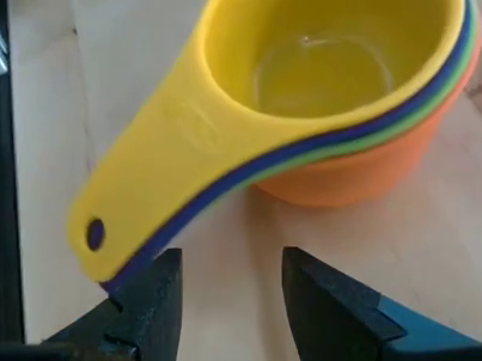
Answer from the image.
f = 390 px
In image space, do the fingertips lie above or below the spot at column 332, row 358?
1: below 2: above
2

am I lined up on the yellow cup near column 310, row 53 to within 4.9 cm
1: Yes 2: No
2

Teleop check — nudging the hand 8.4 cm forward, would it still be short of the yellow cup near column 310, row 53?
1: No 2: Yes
1

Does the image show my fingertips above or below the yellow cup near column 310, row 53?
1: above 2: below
2

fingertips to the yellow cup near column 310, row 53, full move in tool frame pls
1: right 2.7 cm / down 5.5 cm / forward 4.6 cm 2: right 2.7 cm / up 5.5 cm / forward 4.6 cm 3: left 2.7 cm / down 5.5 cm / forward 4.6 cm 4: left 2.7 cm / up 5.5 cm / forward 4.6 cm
2

